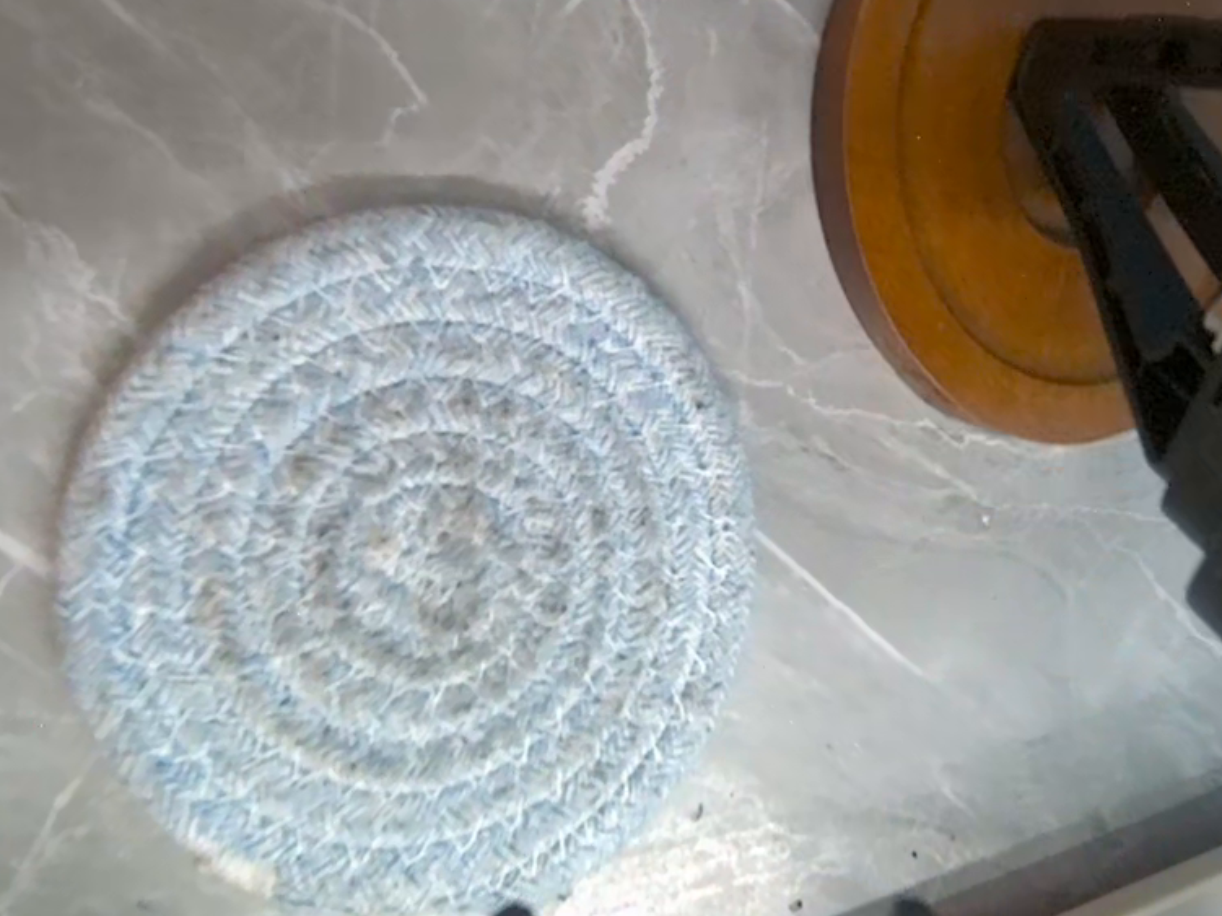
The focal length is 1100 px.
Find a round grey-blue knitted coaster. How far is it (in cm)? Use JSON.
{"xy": [405, 553], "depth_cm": 16.8}
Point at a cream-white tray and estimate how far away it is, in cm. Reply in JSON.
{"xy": [1219, 911], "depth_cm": 24.9}
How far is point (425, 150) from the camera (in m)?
0.17
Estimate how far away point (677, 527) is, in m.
0.18
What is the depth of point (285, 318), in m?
0.16
